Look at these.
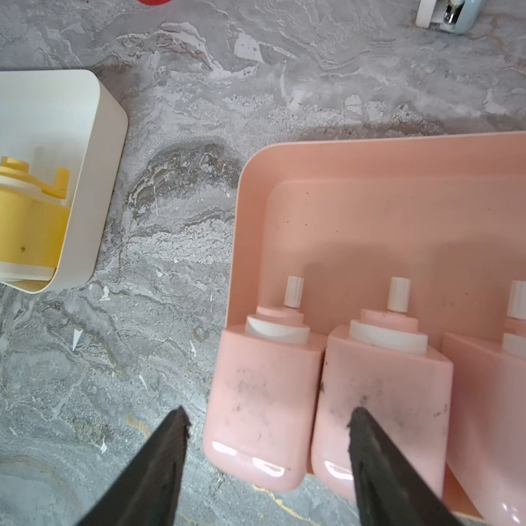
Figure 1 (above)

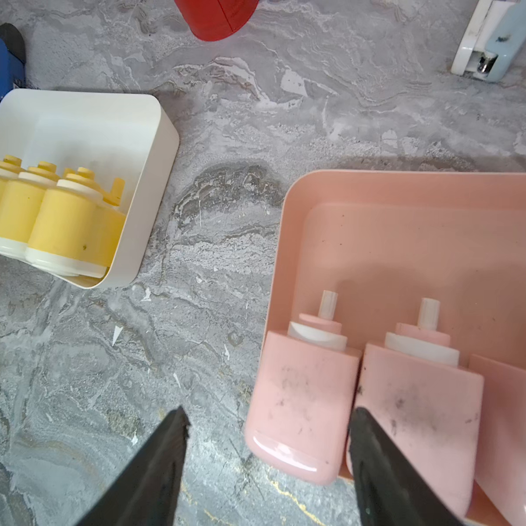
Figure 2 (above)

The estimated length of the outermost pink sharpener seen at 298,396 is 10.8 centimeters.
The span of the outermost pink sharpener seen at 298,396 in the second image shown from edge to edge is 5.2 centimeters.
